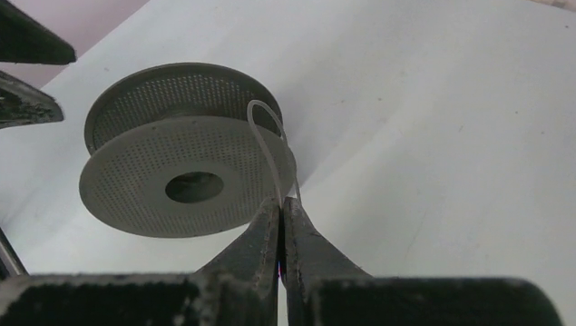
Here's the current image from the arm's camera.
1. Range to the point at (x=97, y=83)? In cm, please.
65.7 centimetres
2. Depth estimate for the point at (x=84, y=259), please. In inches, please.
18.9 inches
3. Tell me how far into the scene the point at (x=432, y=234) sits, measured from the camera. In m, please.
0.398 metres
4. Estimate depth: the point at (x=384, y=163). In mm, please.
453 millimetres
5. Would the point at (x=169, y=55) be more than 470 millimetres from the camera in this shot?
yep
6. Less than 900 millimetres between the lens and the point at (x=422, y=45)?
yep
